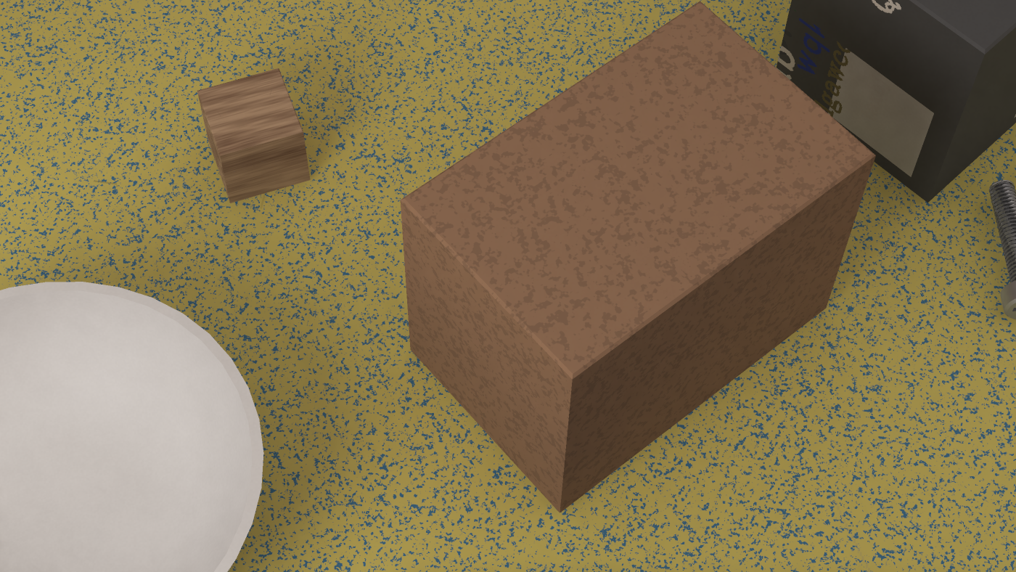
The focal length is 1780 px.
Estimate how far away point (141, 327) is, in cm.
50.5
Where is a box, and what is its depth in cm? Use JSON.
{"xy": [628, 250], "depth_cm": 45.5}
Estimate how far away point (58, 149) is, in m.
0.568
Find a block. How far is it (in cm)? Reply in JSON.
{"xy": [255, 135], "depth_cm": 53.9}
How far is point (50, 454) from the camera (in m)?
0.507
